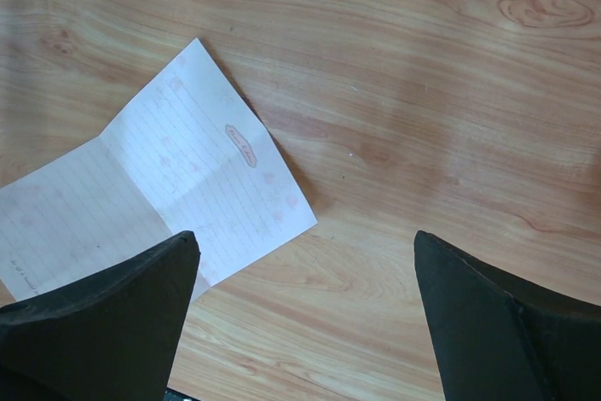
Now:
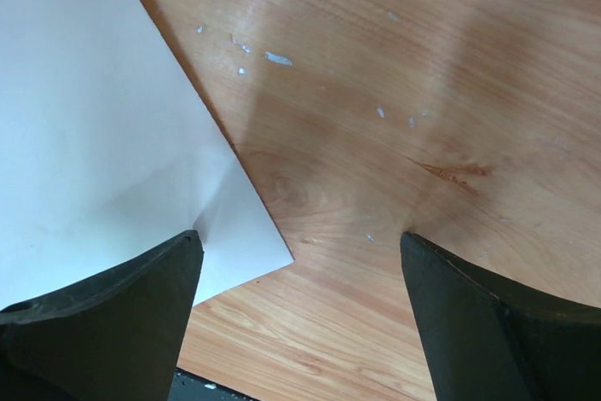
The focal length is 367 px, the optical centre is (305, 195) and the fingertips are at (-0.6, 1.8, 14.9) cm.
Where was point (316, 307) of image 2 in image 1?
[238, 314]
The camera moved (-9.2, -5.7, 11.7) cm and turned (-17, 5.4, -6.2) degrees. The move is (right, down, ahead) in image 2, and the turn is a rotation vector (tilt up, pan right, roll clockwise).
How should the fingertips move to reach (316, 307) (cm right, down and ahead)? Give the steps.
In image 1: (238, 314)
Lens distortion: small
Corrected for the turn = (238, 314) rotated by (17, -5.4, 6.2) degrees = (199, 193)
Parallax in x = 199 - 316 = -117 px
Pixels from centre = 199 - 305 = -106 px
Depth = (focal length * move right - pixels from centre * move ahead) / parallax = (367 * (-9.2) - (-106) * 11.7) / (-117) = (-3376.4 - (-1240.2)) / (-117) = -2136.2 / (-117) = 18.3 cm
Right of the camera = (x - centre x) * depth / focal length = (316 - 305) * 18.3 / 367 = 0.5 cm
Down from the camera = (y - centre y) * depth / focal length = (307 - 195) * 18.3 / 367 = 5.6 cm
From the fingertips = (right, down, depth) - fingertips = (0.5, 5.6, 18.3) - (-0.6, 1.8, 14.9) = (1.1, 3.8, 3.4) cm
If I closed now, would that point be between the fingertips? no
